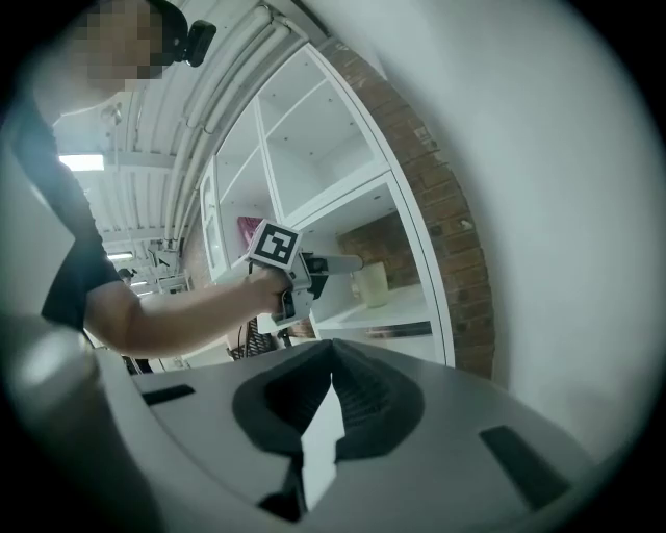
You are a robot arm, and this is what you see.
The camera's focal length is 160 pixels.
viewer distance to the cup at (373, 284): 34cm.
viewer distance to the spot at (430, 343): 42cm.
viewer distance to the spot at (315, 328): 37cm.
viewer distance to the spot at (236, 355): 68cm.
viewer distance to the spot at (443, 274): 46cm.
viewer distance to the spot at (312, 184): 53cm.
